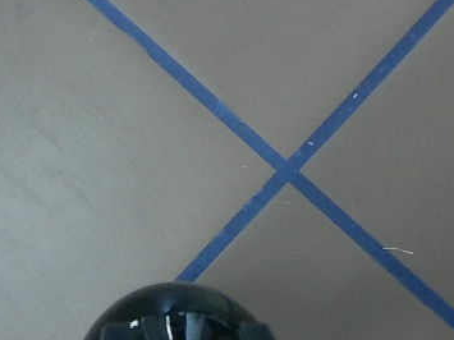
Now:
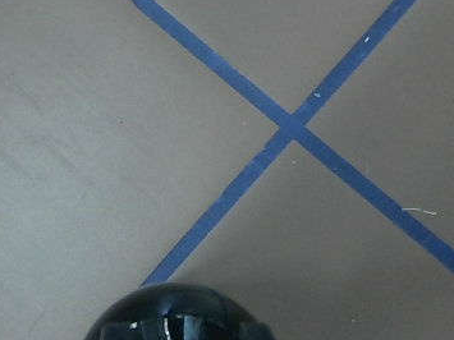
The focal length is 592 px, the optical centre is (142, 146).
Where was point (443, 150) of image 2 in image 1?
[419, 196]
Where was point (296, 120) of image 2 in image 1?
[291, 165]
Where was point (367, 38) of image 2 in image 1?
[356, 95]
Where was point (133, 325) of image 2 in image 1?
moved
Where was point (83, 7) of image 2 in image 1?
[102, 55]
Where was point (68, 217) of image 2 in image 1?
[81, 246]
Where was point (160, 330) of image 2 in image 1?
moved
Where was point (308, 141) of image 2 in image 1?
[301, 184]
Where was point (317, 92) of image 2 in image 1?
[311, 141]
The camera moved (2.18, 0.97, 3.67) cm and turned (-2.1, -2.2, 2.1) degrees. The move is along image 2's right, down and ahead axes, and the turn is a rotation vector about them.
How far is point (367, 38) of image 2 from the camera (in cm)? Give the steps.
Same point in image 1: (356, 95)
Lens distortion: small
Without the rotation = (356, 95) rotated by (2.1, 2.2, -2.1) degrees = (381, 64)
Shift in y = 64 - 38 = 26 px
Pixels from centre = 64 - 146 = -82 px
Depth = (focal length * move down - pixels from centre * move ahead) / shift = (592 * 0.97 - (-82) * 3.67) / 26 = (574.24 - (-300.94)) / 26 = 875.18 / 26 = 33.7 cm
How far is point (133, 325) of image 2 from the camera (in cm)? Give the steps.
Same point in image 1: it moved, so can't triangulate
Depth by eye ~ 20.2 cm
